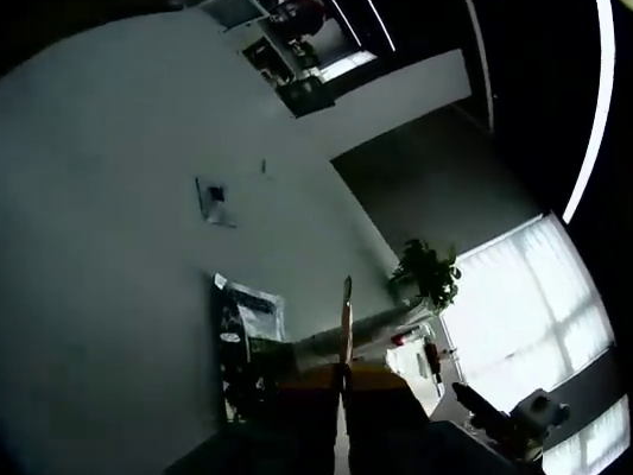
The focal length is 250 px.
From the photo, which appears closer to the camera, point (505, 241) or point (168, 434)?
point (168, 434)

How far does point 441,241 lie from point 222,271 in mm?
2760

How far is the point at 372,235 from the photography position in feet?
4.374

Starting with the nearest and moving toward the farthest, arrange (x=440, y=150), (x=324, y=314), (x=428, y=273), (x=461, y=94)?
(x=324, y=314)
(x=428, y=273)
(x=461, y=94)
(x=440, y=150)

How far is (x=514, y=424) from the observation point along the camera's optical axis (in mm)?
193

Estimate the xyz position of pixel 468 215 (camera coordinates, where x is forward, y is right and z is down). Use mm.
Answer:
(2529, 1755, -277)

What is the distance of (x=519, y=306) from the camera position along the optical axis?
1.841 metres

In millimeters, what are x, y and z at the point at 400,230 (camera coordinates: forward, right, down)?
(2912, 1013, -85)

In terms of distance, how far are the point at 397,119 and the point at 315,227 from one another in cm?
281.0

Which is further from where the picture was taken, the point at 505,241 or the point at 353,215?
the point at 505,241

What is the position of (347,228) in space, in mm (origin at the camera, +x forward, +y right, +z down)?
(881, 108, -32)

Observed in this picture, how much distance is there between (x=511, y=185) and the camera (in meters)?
2.363

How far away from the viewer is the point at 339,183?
1.126 meters

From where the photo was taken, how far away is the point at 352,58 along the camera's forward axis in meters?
4.944

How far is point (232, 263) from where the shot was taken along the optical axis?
289mm

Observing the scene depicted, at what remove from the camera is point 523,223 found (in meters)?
2.122

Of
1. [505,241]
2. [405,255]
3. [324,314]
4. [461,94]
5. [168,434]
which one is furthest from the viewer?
[461,94]

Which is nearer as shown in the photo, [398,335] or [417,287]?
[398,335]

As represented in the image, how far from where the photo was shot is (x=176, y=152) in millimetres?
273

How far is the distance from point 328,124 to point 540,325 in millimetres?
3250

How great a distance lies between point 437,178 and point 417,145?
74.4 centimetres

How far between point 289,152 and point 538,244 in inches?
111.61

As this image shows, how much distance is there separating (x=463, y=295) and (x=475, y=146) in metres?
2.120
